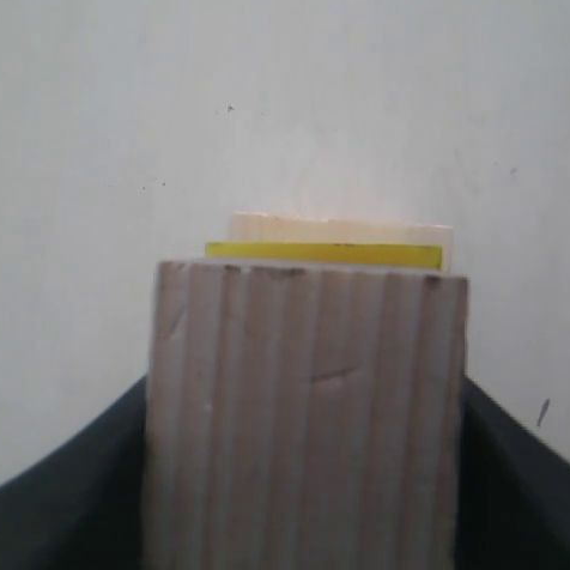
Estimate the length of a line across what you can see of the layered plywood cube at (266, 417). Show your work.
Actual span ≈ 4.8 cm
Opposite edges: (149, 413), (456, 425)
Span in the image = √((456 − 149)² + (425 − 413)²) = 307 px
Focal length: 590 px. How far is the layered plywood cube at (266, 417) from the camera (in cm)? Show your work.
Distance = focal length × actual span / span in the image = 590 × 4.8 / 307 = 9.2 cm
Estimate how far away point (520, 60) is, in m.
0.283
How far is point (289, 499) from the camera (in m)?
0.087
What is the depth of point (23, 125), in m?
0.289
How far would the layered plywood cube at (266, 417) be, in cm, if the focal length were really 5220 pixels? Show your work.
Distance = focal length × actual span / span in the image = 5220 × 4.8 / 307 = 81.6 cm
